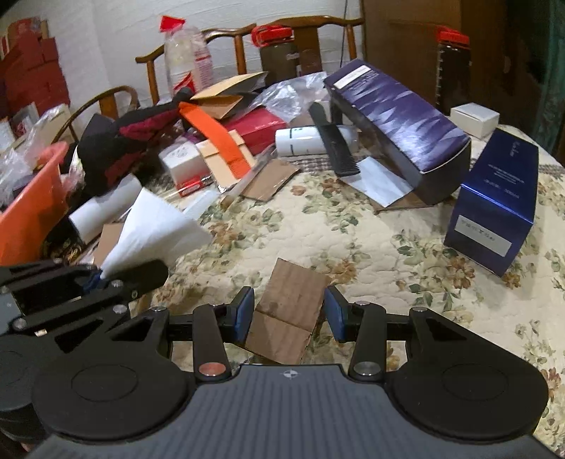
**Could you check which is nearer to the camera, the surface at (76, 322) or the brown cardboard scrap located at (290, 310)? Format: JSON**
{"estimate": "surface at (76, 322)"}

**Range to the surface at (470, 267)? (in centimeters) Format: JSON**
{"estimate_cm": 16.9}

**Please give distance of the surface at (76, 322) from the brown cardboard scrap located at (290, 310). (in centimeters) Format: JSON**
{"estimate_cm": 10.7}

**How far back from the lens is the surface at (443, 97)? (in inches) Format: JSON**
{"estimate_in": 15.0}

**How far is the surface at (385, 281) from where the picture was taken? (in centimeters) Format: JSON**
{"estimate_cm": 17.5}

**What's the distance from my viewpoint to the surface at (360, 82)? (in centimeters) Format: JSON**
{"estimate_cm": 24.8}

